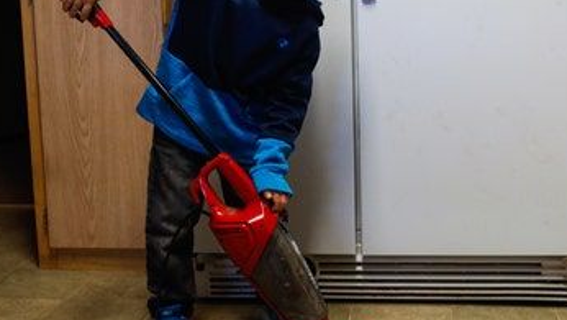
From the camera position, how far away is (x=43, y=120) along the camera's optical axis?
240 cm

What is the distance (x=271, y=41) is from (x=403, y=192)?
0.50 meters

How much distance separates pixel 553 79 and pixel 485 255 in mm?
410

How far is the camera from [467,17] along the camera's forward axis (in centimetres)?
201

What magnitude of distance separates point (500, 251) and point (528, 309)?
15 centimetres

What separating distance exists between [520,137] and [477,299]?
39cm

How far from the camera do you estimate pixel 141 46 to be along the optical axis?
7.61 feet

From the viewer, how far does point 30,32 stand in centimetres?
239

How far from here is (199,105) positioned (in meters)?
1.85

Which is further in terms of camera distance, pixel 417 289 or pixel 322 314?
pixel 417 289

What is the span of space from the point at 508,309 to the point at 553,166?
34 centimetres

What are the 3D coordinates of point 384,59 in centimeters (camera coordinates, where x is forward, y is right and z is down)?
(204, 22, -22)

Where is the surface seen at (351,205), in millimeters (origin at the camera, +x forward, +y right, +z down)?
(2093, 150, 101)

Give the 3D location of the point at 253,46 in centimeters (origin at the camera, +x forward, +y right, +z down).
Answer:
(180, -6, -21)

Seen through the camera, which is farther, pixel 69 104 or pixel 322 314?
pixel 69 104

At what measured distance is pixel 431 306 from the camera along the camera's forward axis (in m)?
2.15

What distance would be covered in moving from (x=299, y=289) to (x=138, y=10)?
893mm

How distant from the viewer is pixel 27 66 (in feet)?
7.88

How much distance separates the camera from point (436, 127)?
2053mm

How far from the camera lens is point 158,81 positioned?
178cm
